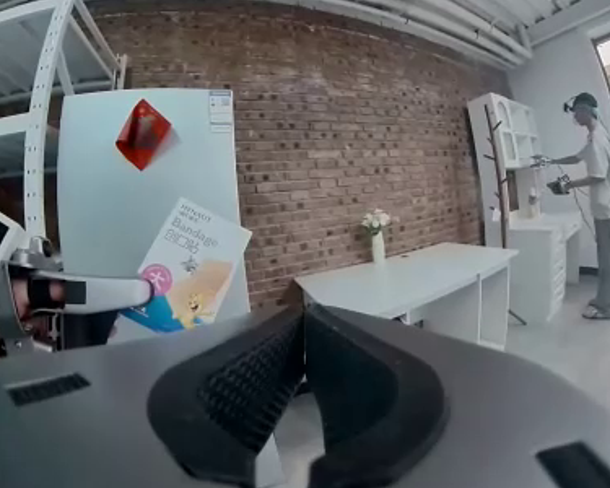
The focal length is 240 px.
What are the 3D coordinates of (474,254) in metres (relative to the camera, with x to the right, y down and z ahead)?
(1.042, 0.105, 1.376)

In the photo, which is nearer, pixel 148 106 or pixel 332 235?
pixel 148 106

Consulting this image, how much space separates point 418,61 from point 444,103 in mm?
438

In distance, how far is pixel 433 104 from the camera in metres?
1.686

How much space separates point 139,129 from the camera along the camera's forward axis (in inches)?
21.51

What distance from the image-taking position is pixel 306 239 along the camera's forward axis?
142.5 centimetres

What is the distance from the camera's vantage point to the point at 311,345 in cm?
11.0

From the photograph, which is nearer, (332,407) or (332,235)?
(332,407)

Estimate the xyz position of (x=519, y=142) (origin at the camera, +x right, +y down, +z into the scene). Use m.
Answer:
(2.027, -0.844, 1.728)

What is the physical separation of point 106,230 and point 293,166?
1.003 meters

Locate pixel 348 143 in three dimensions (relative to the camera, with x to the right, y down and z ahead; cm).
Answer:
(28.0, -62.3, 144.8)

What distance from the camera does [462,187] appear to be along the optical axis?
187.4 centimetres

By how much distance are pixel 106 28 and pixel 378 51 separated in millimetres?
1877

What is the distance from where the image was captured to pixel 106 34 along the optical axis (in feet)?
2.803

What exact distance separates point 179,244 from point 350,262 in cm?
136.6

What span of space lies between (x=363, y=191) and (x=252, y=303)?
0.944 metres

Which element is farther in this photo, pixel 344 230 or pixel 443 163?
pixel 443 163

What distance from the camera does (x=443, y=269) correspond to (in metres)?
1.244

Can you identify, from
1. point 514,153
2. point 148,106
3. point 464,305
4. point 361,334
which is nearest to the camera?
point 361,334

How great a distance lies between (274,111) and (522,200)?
2565 mm

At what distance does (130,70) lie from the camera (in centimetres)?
95.8

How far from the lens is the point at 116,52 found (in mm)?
904

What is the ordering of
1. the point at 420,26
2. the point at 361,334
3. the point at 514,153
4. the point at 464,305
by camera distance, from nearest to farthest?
1. the point at 361,334
2. the point at 464,305
3. the point at 420,26
4. the point at 514,153
